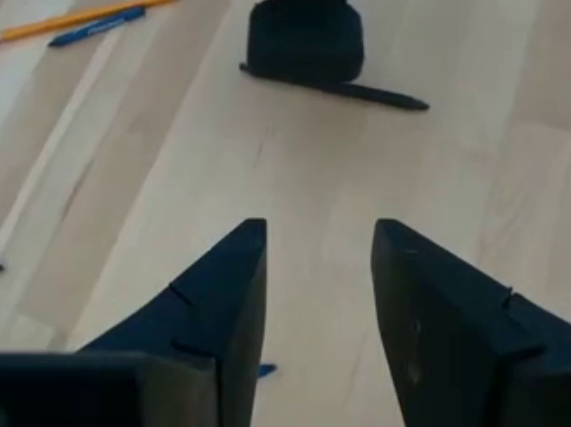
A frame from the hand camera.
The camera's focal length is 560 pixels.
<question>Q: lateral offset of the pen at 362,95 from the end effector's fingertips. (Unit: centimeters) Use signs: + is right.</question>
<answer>5.6</answer>
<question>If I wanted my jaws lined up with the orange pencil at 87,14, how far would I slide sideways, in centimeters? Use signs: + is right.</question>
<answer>-17.4</answer>
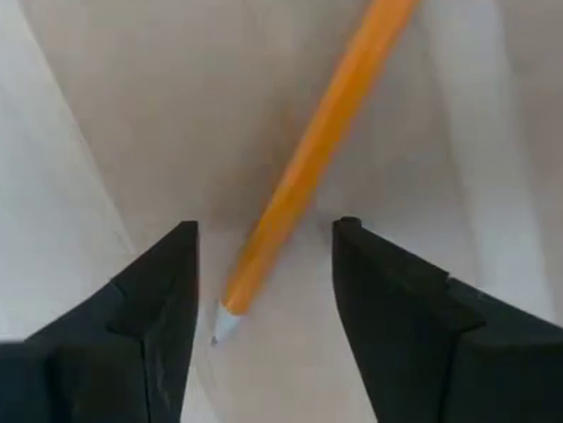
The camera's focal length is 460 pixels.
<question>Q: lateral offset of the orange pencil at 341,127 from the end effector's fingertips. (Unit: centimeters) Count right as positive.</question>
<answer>1.5</answer>
